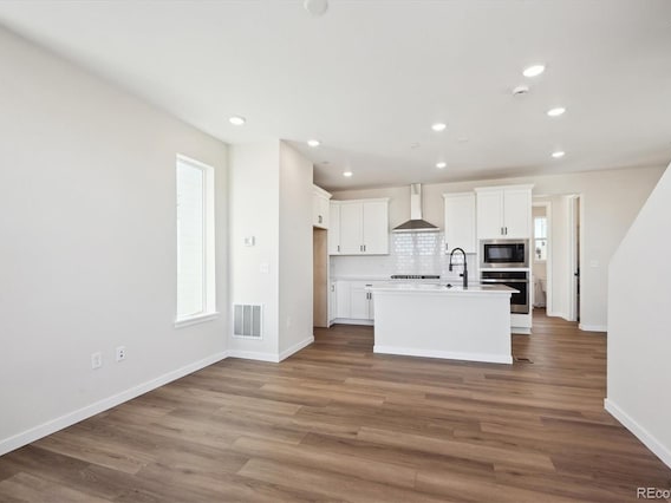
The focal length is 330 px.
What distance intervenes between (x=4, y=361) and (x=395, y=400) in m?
2.86

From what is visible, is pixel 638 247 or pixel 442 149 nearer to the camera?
pixel 638 247

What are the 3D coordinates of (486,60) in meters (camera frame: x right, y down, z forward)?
(1.13, -1.43, 2.50)

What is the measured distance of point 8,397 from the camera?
7.13 ft

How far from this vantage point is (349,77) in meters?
2.74

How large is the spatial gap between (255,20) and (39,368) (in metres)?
2.79

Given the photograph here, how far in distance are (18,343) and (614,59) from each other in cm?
470

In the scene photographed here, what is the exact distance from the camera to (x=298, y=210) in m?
4.64

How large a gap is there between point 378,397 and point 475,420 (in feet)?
2.72

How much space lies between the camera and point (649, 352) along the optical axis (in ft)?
7.13

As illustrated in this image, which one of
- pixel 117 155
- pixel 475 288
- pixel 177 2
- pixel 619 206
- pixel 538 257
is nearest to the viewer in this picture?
pixel 177 2

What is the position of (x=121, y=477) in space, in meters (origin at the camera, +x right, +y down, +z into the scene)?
(-1.24, 1.31, 1.92)

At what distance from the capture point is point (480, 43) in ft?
7.52

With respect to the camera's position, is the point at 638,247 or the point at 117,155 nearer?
the point at 638,247

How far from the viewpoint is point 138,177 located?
3110 millimetres

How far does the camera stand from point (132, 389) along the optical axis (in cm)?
303

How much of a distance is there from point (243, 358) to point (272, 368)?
61 centimetres

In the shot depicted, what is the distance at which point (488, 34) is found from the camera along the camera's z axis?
2.20 metres

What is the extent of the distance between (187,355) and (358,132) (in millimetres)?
3225

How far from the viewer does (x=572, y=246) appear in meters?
6.54

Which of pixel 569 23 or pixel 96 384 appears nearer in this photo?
pixel 569 23

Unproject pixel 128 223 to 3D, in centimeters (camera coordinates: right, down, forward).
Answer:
(-188, -25, 301)

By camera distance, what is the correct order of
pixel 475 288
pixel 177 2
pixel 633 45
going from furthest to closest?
pixel 475 288 > pixel 633 45 > pixel 177 2
